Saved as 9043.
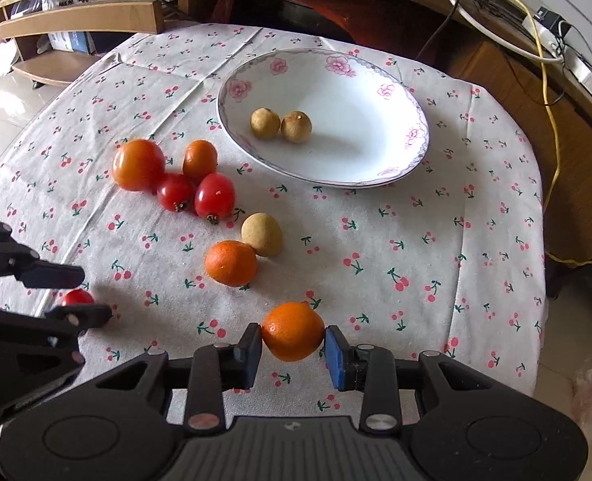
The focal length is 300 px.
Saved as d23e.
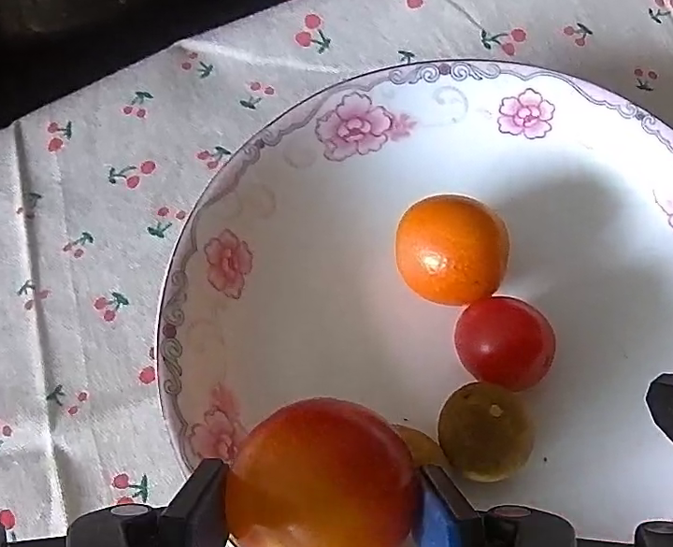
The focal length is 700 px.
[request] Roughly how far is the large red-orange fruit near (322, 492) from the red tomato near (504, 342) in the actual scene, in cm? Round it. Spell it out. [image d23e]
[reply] Eight centimetres.
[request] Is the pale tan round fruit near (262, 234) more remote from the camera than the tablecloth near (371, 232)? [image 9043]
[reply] No.
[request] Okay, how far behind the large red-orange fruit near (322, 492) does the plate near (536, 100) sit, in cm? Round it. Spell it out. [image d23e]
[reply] Ten centimetres.
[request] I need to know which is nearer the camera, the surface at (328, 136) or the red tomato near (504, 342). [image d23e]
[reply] The red tomato near (504, 342).
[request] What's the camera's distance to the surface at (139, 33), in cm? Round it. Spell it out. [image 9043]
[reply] Thirty-four centimetres.
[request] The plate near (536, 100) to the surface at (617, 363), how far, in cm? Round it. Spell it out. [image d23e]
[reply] Nine centimetres.
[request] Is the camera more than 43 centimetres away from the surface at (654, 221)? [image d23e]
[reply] No.
